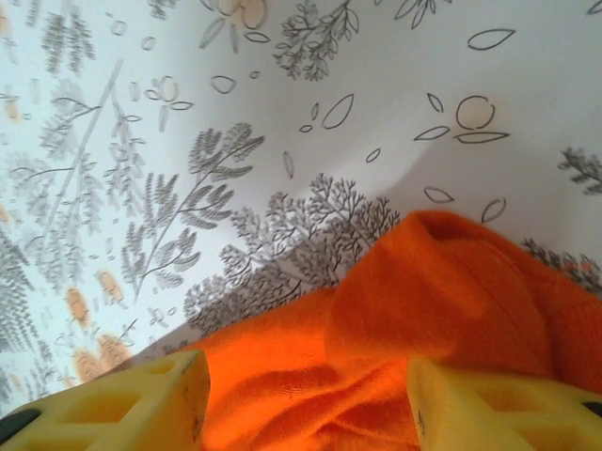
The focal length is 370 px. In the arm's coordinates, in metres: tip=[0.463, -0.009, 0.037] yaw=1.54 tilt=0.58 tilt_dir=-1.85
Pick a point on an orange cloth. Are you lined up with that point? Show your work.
Orange cloth: at (308, 375)
Spot straight below the gripper: (321, 350)
Gap right in the picture ≈ -0.010 m
Gap up in the picture ≈ -0.016 m
Picture right, in the arm's axes = (cos(yaw), sin(yaw)) = (cos(1.54), sin(1.54)) = (0.031, 1.000)
Picture up, in the arm's axes = (-sin(yaw), cos(yaw)) = (-1.000, 0.031)
Move = gap right · picture right + gap up · picture up = -0.010 · (0.031, 1.000) + (-0.016) · (-1.000, 0.031) = (0.016, -0.010) m
Goal = tip + move = (0.463, -0.009) + (0.016, -0.010) = (0.479, -0.019) m
Distance to move = √(0.016² + (-0.010)²) = 0.019 m
Lined up (within 0.02 m)? 0.019 < 0.02, so yes
